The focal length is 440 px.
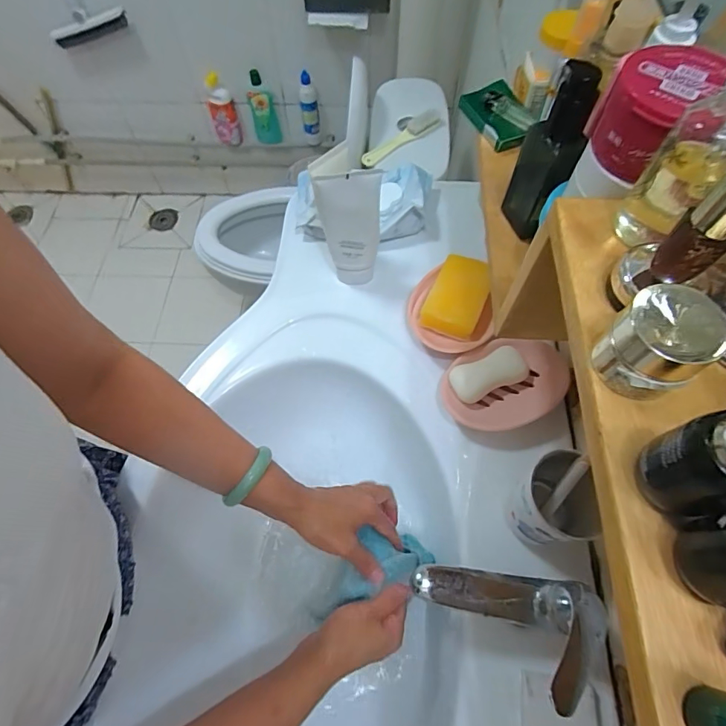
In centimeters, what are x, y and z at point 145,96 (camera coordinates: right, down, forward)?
(-73.4, -90.0, 150.1)

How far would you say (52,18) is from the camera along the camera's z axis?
1303mm

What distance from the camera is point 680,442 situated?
0.166 m

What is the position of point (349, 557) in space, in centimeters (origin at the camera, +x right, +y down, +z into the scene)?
(-1.3, 19.8, 45.3)

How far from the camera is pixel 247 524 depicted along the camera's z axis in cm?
56.8

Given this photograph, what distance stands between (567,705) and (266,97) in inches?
65.93

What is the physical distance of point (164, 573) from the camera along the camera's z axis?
52.2 centimetres

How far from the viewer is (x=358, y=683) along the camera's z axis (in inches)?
20.84

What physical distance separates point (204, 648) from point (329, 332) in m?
0.406

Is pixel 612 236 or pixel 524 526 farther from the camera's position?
pixel 524 526

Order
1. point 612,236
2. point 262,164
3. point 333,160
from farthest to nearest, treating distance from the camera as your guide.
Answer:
1. point 262,164
2. point 333,160
3. point 612,236

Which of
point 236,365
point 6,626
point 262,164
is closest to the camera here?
point 6,626

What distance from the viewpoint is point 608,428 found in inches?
8.18

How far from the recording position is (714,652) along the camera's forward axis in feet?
0.550

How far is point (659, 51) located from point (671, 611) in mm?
292

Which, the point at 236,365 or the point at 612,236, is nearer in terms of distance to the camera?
the point at 612,236

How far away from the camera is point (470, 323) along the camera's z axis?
1.764ft

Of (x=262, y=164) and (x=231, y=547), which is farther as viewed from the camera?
(x=262, y=164)

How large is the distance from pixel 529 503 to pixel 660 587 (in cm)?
22.9

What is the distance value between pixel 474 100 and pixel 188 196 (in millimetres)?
1648

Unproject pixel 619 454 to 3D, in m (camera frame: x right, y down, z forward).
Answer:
(0.117, 0.042, 0.203)

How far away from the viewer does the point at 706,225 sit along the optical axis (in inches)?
7.42

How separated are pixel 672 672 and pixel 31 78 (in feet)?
6.786
